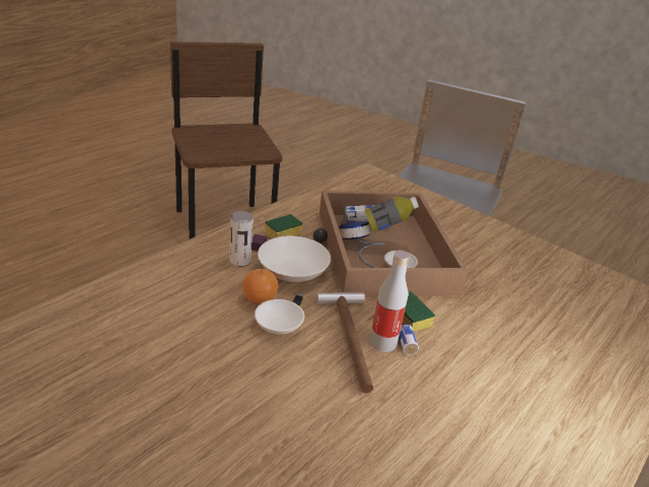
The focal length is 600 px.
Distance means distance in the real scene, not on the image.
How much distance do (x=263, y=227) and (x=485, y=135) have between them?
4.315ft

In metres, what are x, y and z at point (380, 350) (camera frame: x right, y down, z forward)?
(0.120, 0.229, 1.286)

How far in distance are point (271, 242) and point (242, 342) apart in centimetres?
33.9

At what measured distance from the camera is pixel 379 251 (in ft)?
5.318

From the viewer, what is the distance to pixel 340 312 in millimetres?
1356

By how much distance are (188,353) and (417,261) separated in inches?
25.10

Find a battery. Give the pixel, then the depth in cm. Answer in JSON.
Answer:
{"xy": [408, 340], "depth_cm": 127.8}

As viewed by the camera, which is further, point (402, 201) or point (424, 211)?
point (424, 211)

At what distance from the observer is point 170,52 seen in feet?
8.699

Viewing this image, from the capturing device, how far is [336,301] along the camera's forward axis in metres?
1.392

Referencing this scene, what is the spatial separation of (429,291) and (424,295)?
0.053 feet

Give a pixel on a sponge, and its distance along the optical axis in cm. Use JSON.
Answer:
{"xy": [283, 226], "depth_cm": 160.8}

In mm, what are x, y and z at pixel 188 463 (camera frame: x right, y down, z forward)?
(-227, 366, 1001)

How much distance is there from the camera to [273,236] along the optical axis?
5.280 ft

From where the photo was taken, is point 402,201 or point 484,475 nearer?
point 484,475

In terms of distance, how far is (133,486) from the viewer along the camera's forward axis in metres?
0.954

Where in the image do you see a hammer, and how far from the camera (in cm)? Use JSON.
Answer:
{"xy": [350, 332], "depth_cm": 129.1}

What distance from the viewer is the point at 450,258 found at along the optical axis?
60.07 inches

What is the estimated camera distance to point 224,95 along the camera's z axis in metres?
2.838
